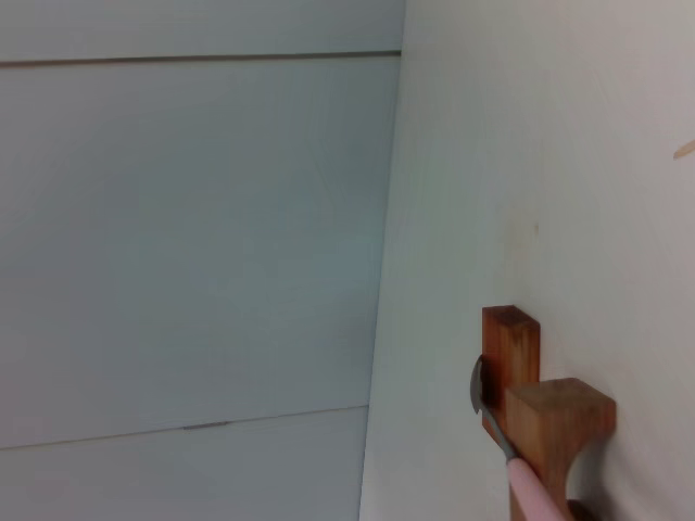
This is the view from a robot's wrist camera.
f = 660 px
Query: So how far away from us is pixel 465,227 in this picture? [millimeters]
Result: 388
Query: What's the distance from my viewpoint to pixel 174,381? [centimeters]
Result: 66.5
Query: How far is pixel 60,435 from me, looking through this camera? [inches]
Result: 26.8
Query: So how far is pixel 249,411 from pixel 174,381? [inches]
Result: 3.6
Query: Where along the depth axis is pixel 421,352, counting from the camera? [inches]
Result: 19.9
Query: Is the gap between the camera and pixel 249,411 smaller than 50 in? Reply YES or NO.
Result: YES.
